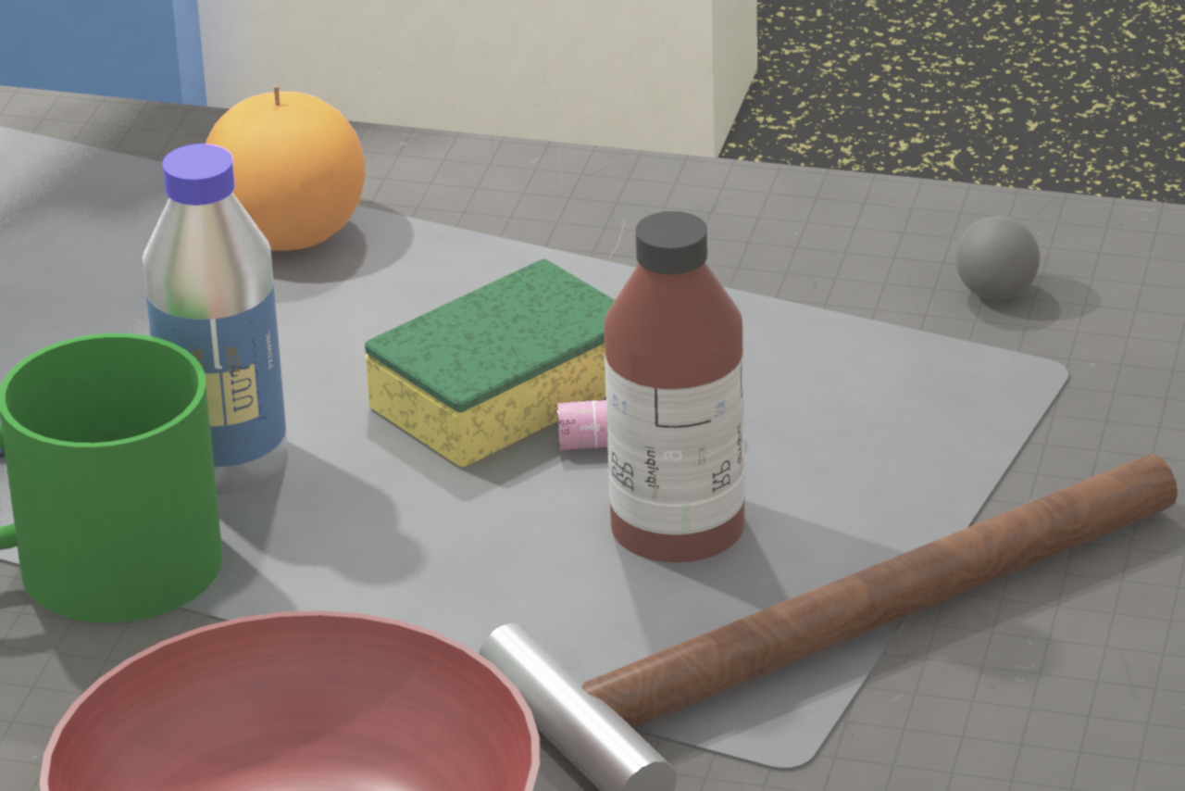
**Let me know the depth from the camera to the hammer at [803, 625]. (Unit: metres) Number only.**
1.67

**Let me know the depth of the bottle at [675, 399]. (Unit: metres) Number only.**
1.70

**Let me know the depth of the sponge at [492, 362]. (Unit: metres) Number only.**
1.82

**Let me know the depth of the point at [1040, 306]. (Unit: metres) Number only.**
1.92

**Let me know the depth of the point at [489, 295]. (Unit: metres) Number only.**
1.87

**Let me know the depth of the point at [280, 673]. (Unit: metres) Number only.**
1.64

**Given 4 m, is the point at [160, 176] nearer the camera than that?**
yes

